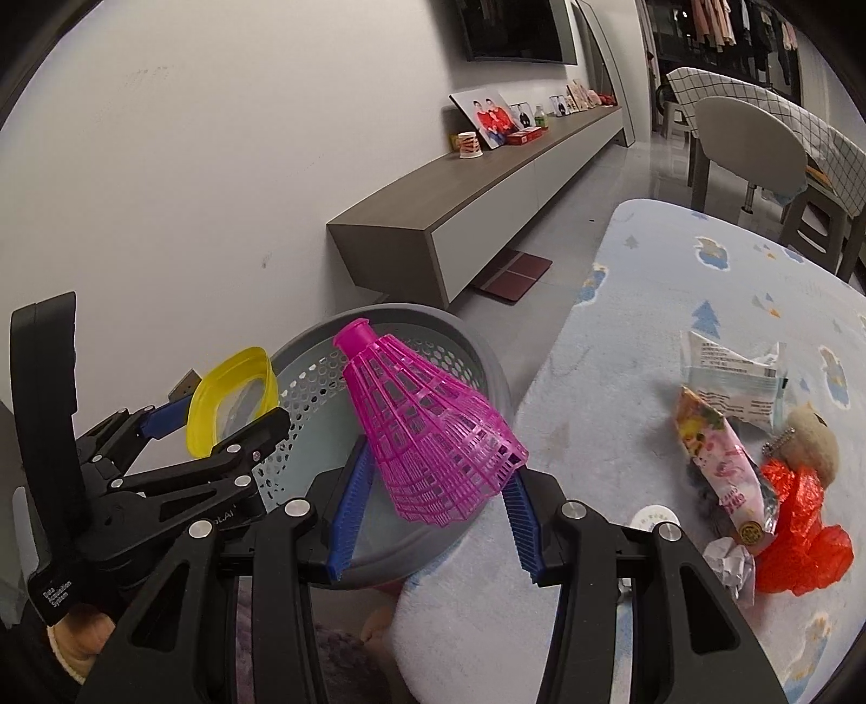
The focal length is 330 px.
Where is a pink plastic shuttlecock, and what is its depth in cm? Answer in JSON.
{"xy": [443, 448], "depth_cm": 9.8}
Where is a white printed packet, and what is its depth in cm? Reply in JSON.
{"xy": [720, 384], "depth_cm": 17.6}
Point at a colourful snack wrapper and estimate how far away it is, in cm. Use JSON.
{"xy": [708, 438], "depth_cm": 15.7}
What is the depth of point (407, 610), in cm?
16.6
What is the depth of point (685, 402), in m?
0.176
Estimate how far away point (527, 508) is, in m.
0.082
